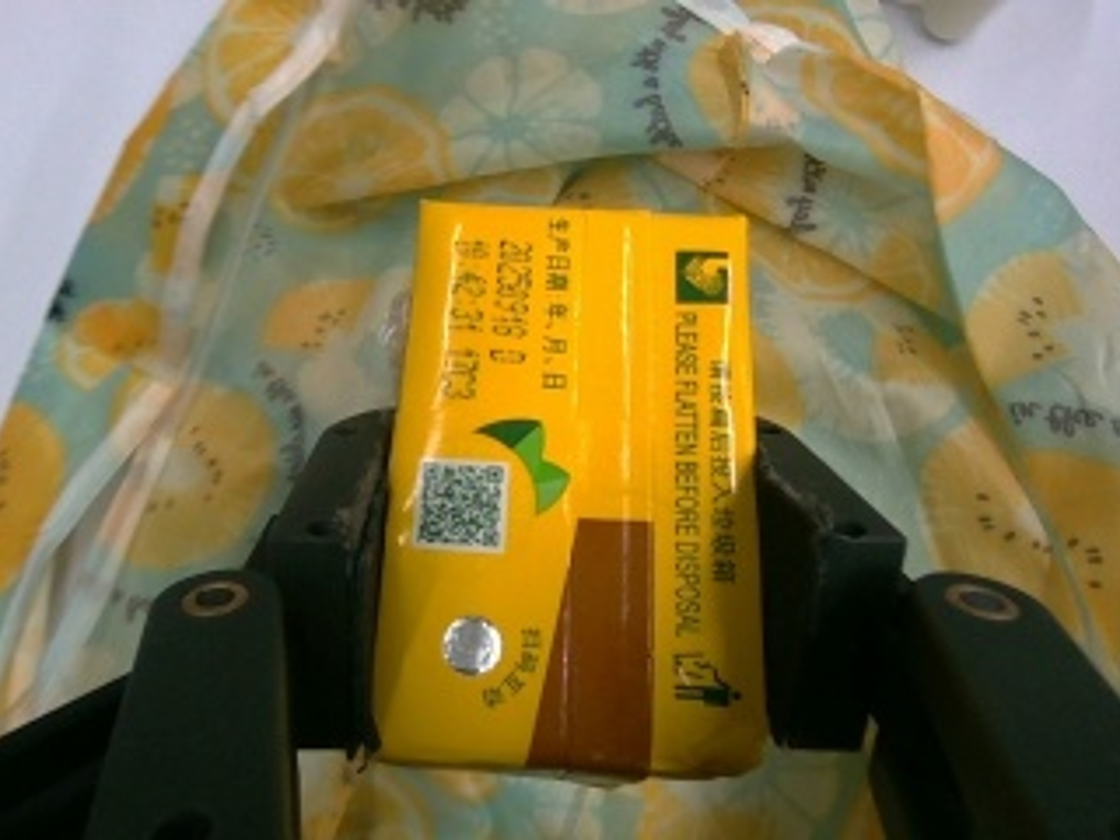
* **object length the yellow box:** 6.6 cm
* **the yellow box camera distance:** 8.1 cm
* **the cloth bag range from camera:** 15.0 cm
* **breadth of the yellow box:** 4.1 cm
